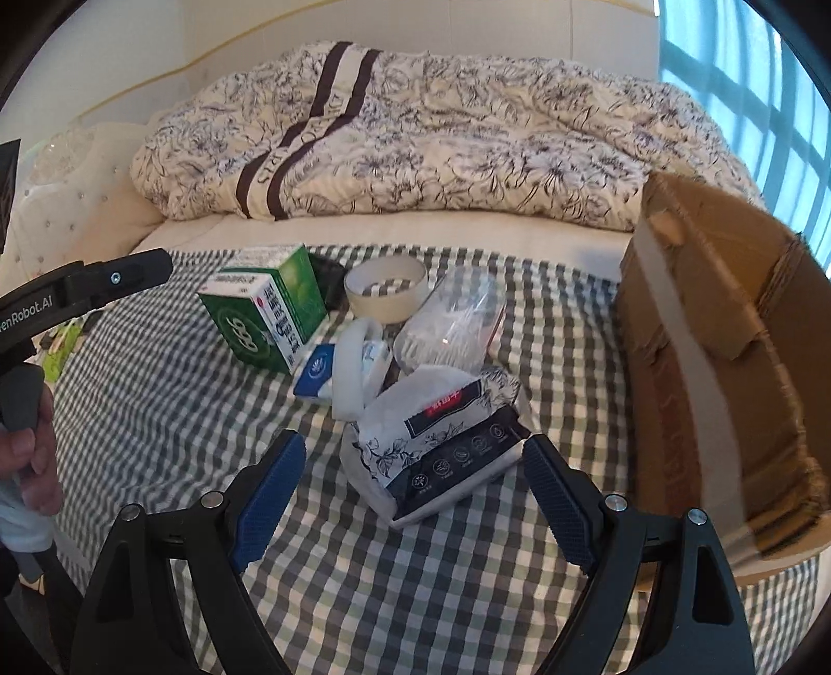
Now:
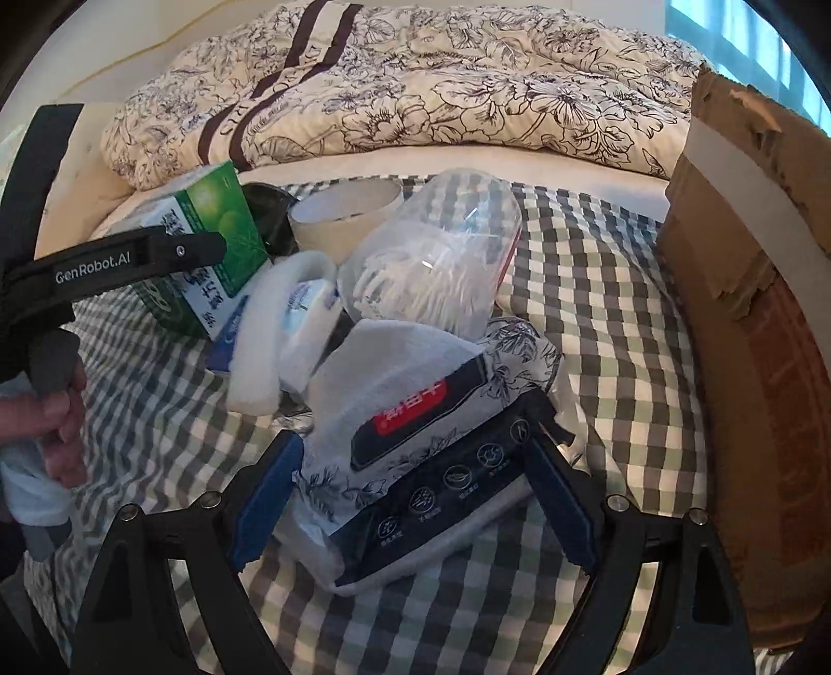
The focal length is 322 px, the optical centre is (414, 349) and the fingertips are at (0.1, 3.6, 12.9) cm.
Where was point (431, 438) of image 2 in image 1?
[449, 425]
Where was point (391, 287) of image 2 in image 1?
[423, 349]
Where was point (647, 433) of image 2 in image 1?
[583, 438]
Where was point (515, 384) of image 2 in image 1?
[495, 402]
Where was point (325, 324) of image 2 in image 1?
[383, 367]
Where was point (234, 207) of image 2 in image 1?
[307, 279]
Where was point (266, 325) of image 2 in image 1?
[352, 370]
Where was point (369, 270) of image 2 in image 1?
[409, 339]
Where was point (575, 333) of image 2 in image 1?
[539, 375]
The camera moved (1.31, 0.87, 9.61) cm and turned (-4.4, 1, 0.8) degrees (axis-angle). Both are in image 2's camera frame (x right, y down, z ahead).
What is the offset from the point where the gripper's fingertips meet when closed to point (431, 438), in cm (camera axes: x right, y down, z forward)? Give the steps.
Match in image 1: (449, 425)
Lens distortion: too large to triangulate
Depth ≈ 10.1 cm
Right of the camera = (x − centre x) × depth ÷ focal length = (431 − 414) × 10.1 ÷ 322 = 0.5 cm
Down from the camera = (y − centre y) × depth ÷ focal length = (438 − 349) × 10.1 ÷ 322 = 2.8 cm
Offset = (right, down, depth) − fingertips = (0.5, 2.8, 10.1) − (0.1, 3.6, 12.9) = (0.4, -0.8, -2.8) cm
Is that point where the fingertips would close? maybe
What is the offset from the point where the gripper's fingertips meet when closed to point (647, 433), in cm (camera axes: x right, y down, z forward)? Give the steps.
Match in image 1: (583, 438)
Lens distortion: too large to triangulate
Depth ≈ 11.5 cm
Right of the camera ≈ 10.7 cm
Down from the camera ≈ 3.9 cm
Offset = (right, down, depth) − fingertips = (10.7, 3.9, 11.5) − (0.1, 3.6, 12.9) = (10.6, 0.3, -1.4) cm
Is that point where the fingertips would close? no
